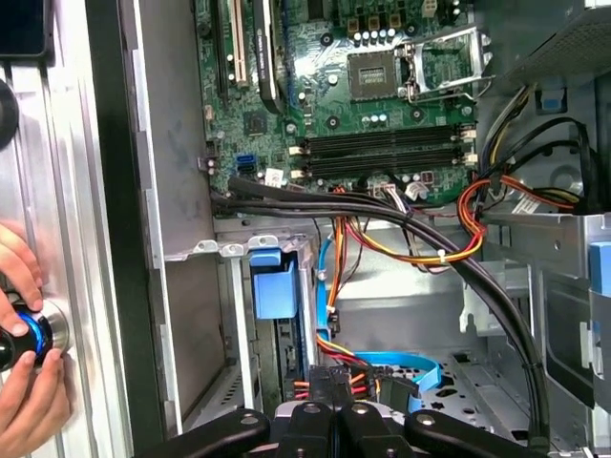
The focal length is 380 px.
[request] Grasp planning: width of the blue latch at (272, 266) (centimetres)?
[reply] 2.4 cm
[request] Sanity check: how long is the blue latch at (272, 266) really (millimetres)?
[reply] 40 mm
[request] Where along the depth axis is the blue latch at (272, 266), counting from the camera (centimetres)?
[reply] 21.7 cm
